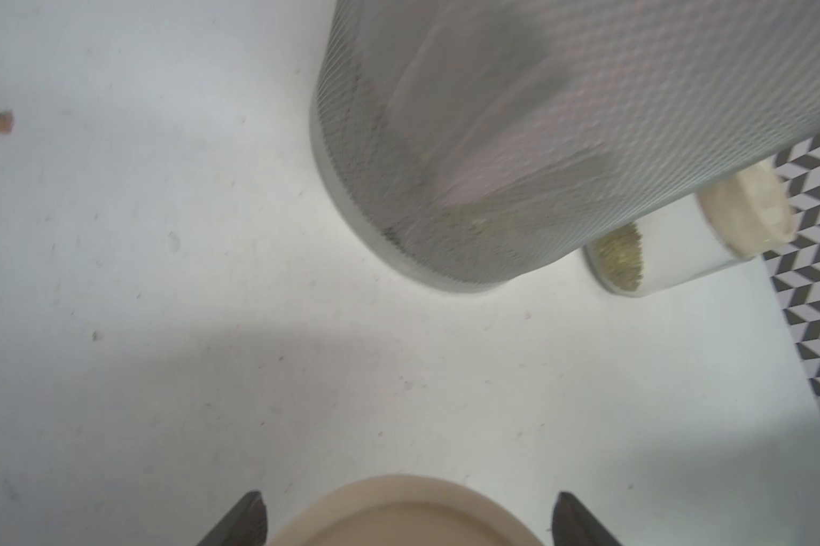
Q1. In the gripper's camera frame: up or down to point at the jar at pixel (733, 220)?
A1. up

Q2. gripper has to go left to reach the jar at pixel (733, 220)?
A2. no

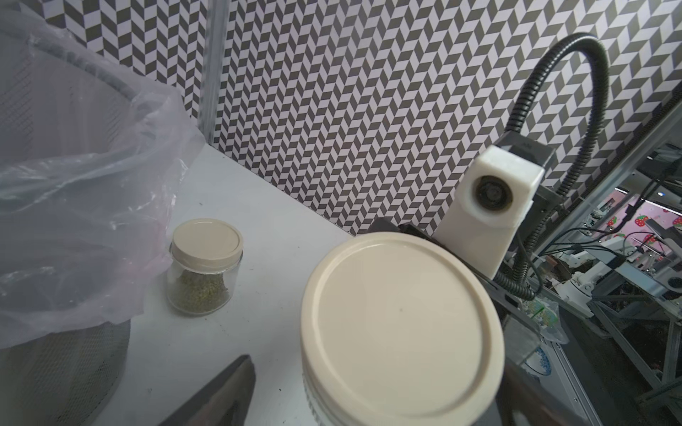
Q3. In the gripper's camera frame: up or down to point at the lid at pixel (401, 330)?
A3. up

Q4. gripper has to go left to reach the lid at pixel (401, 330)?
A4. no

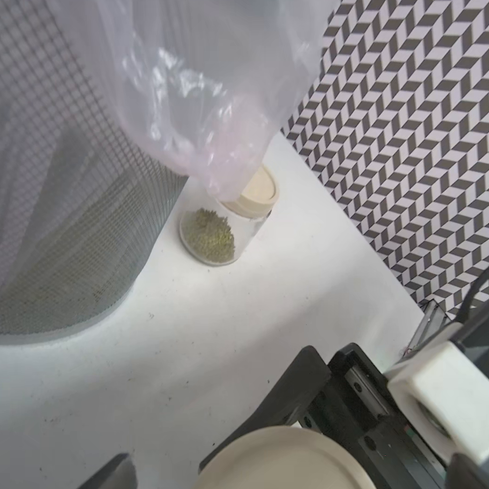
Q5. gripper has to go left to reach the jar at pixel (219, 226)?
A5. yes

